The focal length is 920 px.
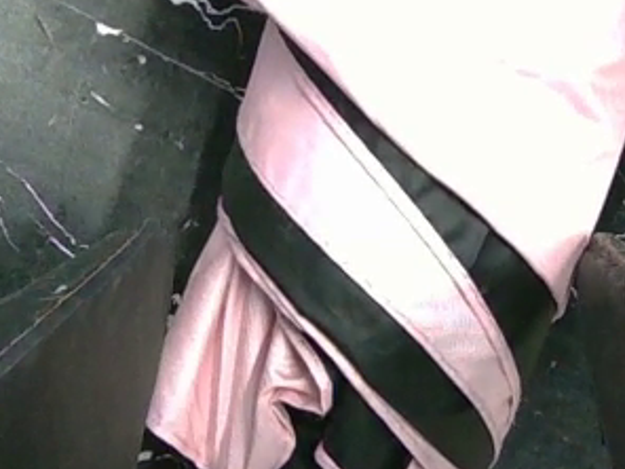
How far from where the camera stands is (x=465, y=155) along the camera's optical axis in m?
0.13

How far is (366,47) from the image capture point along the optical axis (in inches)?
5.01

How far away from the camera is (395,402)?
0.14 m

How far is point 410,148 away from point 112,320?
47mm

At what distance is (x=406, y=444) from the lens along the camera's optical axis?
0.14m

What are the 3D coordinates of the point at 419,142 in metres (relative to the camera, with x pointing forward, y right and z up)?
(0.129, 0.015, 0.013)

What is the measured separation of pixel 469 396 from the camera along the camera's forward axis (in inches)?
5.43

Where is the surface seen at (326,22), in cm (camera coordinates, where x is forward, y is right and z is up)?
(12.7, 0.2, 3.0)

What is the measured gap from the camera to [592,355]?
0.14 m

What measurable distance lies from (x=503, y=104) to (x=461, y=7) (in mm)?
15

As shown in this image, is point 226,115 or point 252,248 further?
point 226,115

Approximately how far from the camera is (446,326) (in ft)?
0.44

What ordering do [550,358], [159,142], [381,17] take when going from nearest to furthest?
[381,17], [159,142], [550,358]

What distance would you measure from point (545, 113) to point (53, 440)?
0.08 metres

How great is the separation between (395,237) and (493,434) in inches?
1.46

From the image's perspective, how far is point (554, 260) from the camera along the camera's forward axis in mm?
137

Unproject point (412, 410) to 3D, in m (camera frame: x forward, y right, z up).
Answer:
(0.135, 0.015, -0.025)

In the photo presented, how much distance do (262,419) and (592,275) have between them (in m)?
0.05

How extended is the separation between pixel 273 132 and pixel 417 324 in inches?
1.38

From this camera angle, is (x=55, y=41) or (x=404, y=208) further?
(x=55, y=41)

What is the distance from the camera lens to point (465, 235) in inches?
5.17

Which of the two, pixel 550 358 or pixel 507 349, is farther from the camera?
pixel 550 358

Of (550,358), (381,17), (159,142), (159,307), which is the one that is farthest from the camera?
(550,358)
